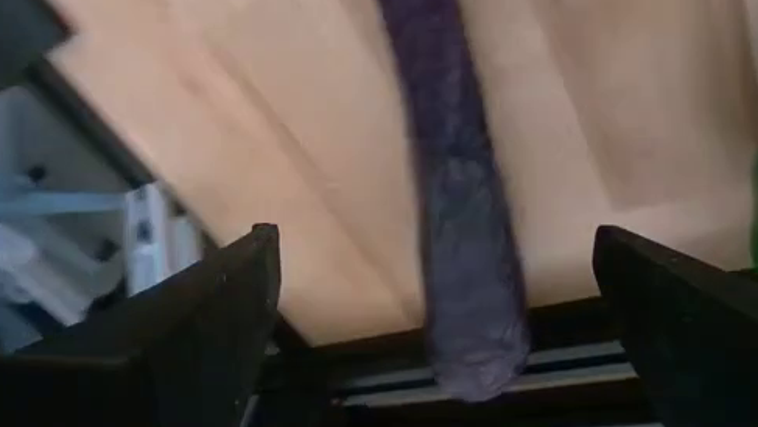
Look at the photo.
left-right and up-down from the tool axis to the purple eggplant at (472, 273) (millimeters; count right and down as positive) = 12, 30
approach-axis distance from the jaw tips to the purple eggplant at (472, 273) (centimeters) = 3
